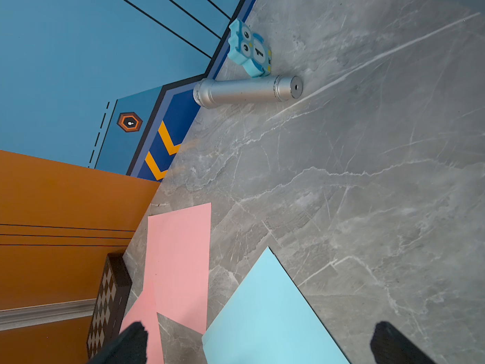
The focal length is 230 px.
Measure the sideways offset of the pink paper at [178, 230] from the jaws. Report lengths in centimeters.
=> left 18.1 centimeters
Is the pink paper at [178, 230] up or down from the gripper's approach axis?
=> down
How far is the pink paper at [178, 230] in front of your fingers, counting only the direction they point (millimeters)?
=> approx. 363 millimeters
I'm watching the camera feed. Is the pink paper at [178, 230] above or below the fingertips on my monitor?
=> above
